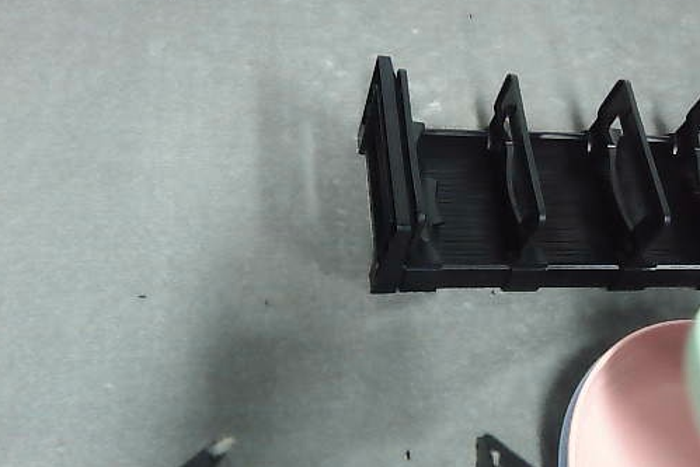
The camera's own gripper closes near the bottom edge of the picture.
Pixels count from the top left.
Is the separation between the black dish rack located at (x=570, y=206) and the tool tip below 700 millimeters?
Yes.
